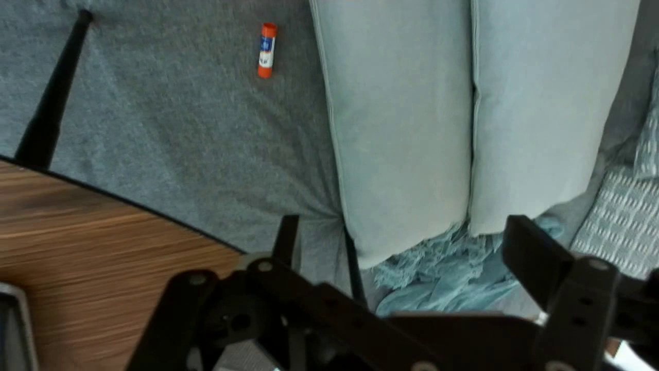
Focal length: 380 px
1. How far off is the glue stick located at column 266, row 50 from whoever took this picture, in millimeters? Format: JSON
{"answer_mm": 733}
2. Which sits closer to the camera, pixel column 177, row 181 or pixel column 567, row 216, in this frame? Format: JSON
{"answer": "pixel column 177, row 181"}
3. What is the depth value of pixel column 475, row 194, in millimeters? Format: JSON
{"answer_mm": 920}
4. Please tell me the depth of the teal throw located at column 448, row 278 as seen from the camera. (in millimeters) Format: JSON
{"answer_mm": 1154}
